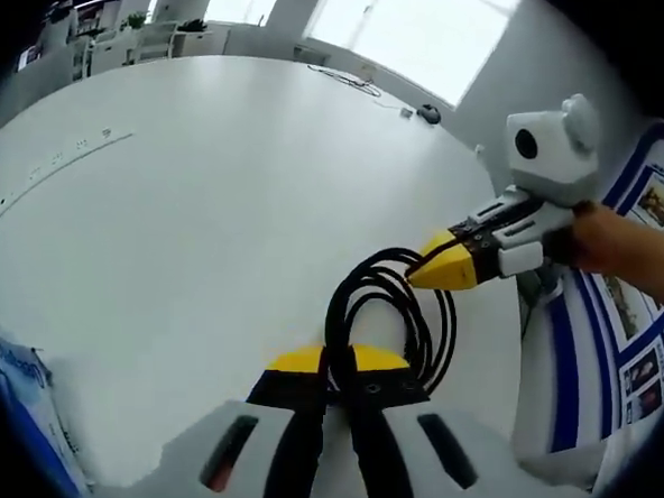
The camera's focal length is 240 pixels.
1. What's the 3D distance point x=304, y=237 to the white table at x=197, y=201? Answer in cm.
10.0 centimetres
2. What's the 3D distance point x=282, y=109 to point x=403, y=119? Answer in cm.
60.4 centimetres
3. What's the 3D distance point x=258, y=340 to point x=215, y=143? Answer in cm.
23.2 centimetres
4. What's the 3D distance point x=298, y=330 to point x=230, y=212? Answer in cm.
11.2 centimetres
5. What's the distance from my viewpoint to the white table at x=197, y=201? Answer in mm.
178 millimetres
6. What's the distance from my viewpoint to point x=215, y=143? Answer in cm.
24.0 centimetres
